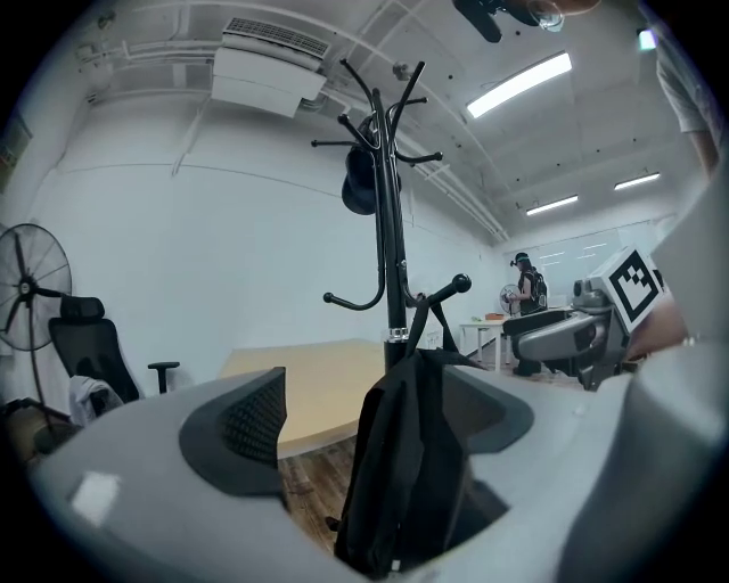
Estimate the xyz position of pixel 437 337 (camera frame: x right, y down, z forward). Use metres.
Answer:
(0.749, 0.553, 1.706)

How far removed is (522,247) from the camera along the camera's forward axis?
12.329 feet

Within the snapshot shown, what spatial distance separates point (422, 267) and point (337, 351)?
1622mm

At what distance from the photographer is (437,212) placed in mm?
2681

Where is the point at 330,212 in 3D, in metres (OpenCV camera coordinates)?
(-0.346, -0.697, 1.536)

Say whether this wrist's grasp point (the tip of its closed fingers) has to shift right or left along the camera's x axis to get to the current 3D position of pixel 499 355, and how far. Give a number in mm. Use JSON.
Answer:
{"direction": "right", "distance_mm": 1698}

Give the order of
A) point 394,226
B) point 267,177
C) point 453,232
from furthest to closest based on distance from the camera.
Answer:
1. point 453,232
2. point 267,177
3. point 394,226

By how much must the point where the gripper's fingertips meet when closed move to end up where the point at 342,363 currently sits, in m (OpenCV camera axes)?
(-0.133, 0.337, 0.697)

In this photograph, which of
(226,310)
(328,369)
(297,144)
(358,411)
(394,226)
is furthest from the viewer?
(297,144)

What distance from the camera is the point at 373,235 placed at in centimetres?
179.6

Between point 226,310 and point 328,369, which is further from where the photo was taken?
point 226,310

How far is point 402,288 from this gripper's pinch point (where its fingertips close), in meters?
0.185

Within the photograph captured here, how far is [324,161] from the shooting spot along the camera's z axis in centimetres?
153.9

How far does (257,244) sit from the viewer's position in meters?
1.141

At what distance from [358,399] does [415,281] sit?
153.3cm

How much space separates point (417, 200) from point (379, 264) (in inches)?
99.17

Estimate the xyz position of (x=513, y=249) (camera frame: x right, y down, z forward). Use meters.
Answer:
(4.124, -1.015, 3.953)

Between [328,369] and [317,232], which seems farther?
[317,232]

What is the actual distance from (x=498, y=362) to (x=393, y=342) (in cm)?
245.2

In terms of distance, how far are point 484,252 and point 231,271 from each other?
16.125 ft

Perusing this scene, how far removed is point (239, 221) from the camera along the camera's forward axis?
42.10 inches

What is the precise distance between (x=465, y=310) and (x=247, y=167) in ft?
11.746

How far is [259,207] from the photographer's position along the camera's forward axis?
3.811ft

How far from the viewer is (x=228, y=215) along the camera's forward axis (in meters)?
1.020

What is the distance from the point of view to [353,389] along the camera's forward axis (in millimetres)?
522

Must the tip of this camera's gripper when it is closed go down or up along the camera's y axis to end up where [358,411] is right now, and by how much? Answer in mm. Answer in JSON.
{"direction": "down", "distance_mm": 277}
